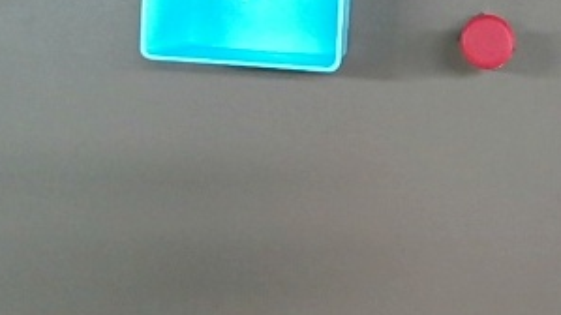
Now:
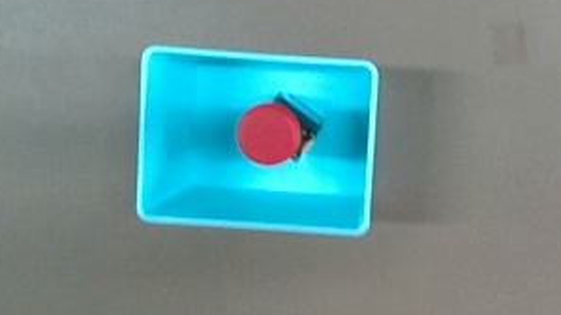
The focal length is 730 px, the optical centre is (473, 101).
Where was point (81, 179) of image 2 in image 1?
[92, 38]
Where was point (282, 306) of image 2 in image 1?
[268, 153]
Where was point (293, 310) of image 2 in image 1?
[277, 156]
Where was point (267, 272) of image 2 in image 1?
[254, 123]
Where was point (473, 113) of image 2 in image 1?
out of view
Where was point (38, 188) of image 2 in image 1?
[54, 47]
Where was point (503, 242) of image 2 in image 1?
[463, 97]
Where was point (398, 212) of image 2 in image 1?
[370, 70]
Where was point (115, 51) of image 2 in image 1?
out of view
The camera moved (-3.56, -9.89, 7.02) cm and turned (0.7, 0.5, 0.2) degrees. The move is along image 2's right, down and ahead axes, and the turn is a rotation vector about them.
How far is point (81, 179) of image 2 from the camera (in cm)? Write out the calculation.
Same point in image 1: (92, 38)
Lens distortion: small
Corrected for the turn = (92, 38) rotated by (-0.7, -0.5, -0.2) degrees = (84, 48)
Parallax in y = 48 − 179 = -131 px
Pixels from centre = 48 − 101 = -53 px
Depth = (focal length × move down − pixels from centre × move ahead) ÷ parallax = (730 × (-9.89) − (-53) × 7.02) ÷ (-131) = (-7219.7 − (-372.06)) ÷ (-131) = -6847.64 ÷ (-131) = 52.3 cm
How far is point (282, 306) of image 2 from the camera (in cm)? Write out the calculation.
Same point in image 1: (268, 153)
Lens distortion: small
Corrected for the turn = (268, 153) rotated by (-0.7, -0.5, -0.2) degrees = (261, 163)
Parallax in y = 163 − 306 = -143 px
Pixels from centre = 163 − 101 = 62 px
Depth = (focal length × move down − pixels from centre × move ahead) ÷ parallax = (730 × (-9.89) − 62 × 7.02) ÷ (-143) = (-7219.7 − 435.24) ÷ (-143) = -7654.94 ÷ (-143) = 53.5 cm
